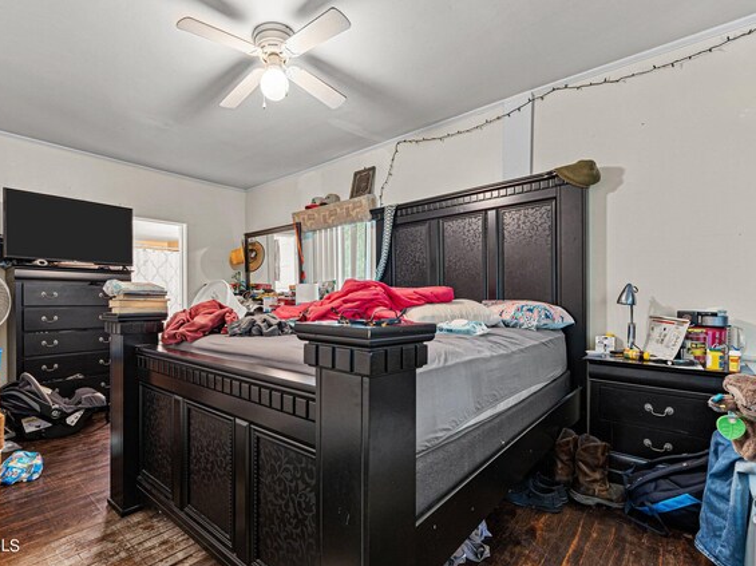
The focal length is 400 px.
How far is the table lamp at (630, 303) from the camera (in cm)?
237.5
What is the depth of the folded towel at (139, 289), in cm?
197.4
